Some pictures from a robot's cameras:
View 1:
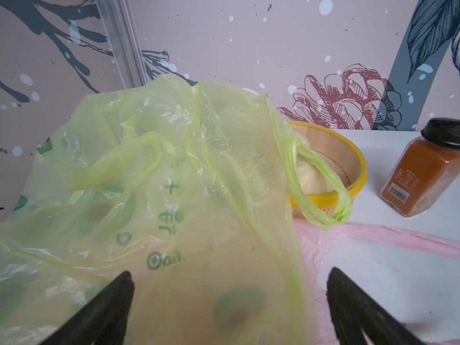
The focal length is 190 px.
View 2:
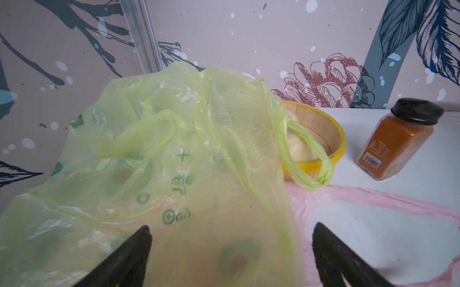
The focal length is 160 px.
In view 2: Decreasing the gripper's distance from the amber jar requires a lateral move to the right.
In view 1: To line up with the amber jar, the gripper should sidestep right.
